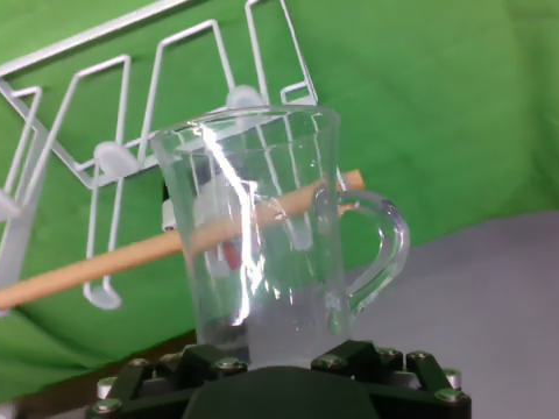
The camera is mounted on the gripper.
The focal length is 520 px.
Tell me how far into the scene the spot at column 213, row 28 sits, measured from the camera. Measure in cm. About 40.3 cm.
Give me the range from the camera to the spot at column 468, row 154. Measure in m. About 0.546 m.
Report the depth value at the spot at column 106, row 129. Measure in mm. About 457 mm.
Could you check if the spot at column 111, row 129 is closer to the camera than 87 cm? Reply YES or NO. YES.
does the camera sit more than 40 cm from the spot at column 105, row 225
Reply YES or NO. YES.
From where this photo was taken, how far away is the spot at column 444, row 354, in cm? About 71.5 cm.
